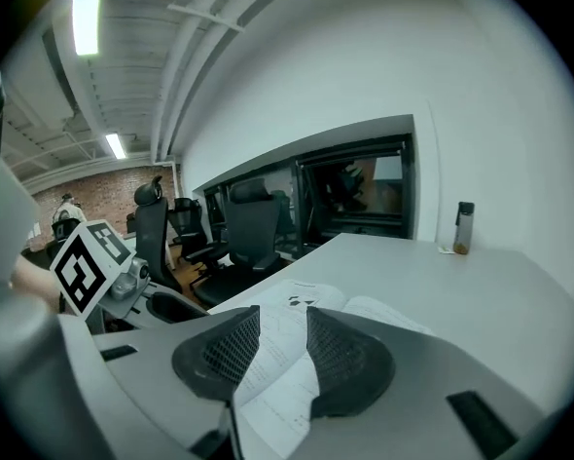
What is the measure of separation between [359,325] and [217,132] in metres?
2.194

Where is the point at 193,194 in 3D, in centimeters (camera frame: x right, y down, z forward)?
(-193.5, -75.1, 269.9)

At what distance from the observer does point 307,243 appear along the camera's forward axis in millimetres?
1440

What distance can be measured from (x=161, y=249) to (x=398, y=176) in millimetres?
1531

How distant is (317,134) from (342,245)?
669 mm

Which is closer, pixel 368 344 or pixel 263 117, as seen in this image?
pixel 368 344

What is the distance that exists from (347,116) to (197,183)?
257.5 centimetres

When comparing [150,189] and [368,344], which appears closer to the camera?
[368,344]

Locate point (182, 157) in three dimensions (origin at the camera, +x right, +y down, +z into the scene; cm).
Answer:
(-245.7, -174.5, 285.5)

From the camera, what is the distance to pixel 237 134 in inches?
51.19

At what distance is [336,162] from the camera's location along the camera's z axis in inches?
41.72

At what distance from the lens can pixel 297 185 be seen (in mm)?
1313

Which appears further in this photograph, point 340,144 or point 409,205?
point 340,144

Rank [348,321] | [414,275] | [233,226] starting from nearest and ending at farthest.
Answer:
1. [348,321]
2. [414,275]
3. [233,226]

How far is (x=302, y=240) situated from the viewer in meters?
1.426

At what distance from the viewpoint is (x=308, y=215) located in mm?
1440

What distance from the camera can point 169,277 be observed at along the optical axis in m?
0.695

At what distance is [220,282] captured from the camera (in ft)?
3.157

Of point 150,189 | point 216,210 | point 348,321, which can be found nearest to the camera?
point 348,321

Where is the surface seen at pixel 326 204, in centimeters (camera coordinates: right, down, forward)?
(38.9, -25.6, 142.5)

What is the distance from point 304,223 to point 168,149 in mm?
3634

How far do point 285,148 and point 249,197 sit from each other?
0.463 m

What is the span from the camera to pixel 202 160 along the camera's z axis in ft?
6.583
